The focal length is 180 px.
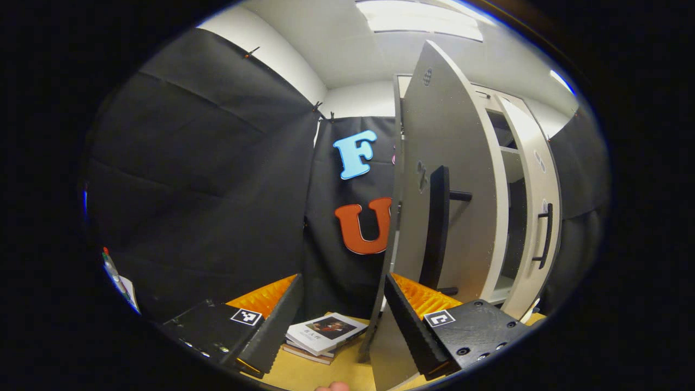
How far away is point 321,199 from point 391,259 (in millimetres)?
760

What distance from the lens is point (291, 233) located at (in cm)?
91.5

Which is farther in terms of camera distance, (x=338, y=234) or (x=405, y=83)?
(x=338, y=234)

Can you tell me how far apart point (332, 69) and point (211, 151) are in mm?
1914

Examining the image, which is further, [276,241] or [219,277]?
[276,241]

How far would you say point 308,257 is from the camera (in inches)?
38.48

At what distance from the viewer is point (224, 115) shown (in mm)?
491

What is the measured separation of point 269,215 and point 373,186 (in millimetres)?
594

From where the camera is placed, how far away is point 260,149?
0.706 meters

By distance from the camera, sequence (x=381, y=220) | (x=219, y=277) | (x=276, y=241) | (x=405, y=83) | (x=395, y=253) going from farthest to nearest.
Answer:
(x=381, y=220) > (x=276, y=241) > (x=219, y=277) > (x=405, y=83) > (x=395, y=253)

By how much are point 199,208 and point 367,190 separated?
85.4 centimetres

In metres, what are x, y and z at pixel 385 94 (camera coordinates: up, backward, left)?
(1.294, -1.632, -0.425)

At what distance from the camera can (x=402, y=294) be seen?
0.102m

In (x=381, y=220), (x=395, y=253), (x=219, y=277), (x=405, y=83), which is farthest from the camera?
(x=381, y=220)

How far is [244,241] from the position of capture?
25.03 inches

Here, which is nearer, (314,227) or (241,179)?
(241,179)

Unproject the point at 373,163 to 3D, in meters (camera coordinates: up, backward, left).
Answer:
(0.222, -1.035, -0.159)

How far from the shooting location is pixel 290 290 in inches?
4.22

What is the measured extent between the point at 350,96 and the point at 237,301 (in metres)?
2.203

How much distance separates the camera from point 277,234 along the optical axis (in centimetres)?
81.7

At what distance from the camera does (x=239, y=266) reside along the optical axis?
0.596 metres

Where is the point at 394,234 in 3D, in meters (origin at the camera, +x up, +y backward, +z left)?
(-0.094, -0.355, -0.102)

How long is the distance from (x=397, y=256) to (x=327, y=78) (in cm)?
234.4
